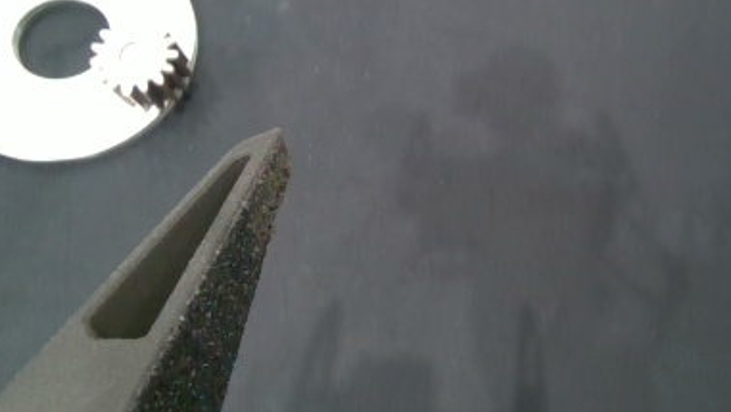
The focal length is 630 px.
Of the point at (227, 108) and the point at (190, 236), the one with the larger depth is the point at (227, 108).
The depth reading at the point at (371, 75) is 366 millimeters.
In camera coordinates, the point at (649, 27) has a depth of 368 millimeters.
